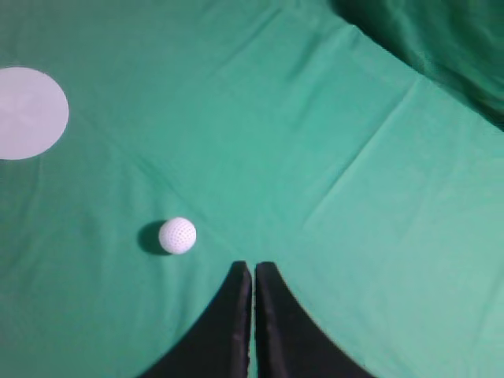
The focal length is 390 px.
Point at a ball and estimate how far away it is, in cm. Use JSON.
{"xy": [177, 232], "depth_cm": 42.4}
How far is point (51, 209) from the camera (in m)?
0.465
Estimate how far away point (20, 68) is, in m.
0.522
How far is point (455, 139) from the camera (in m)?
0.553
